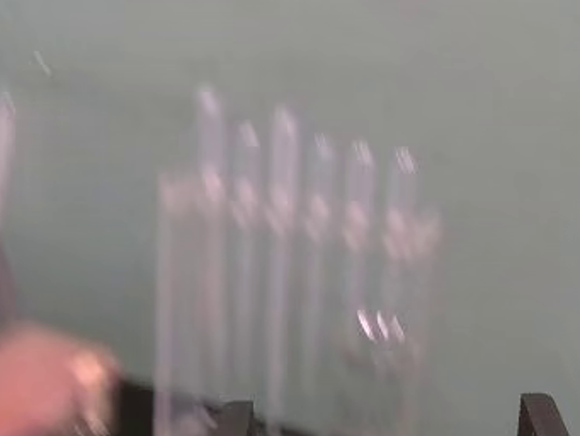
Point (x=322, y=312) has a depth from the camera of 0.715m.
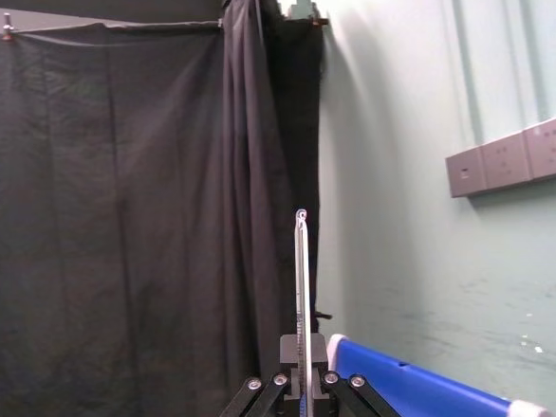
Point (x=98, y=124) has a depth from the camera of 1.174m.
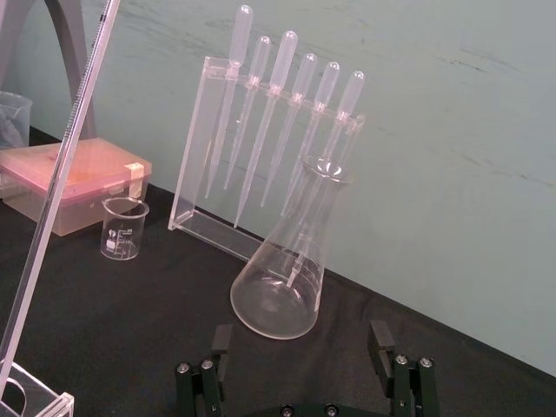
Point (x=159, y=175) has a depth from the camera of 0.785m.
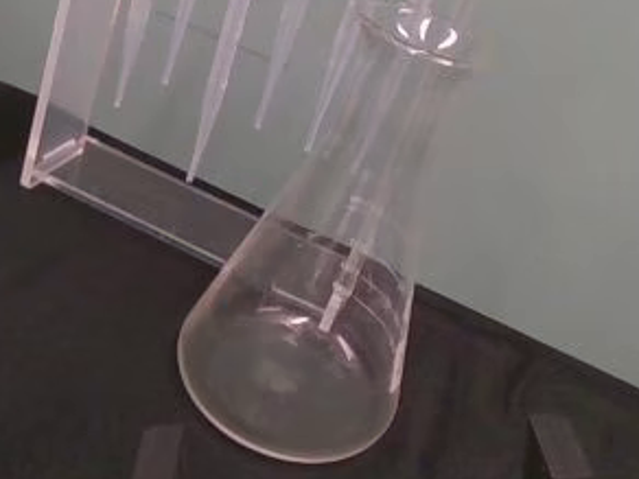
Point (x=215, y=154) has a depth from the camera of 0.710m.
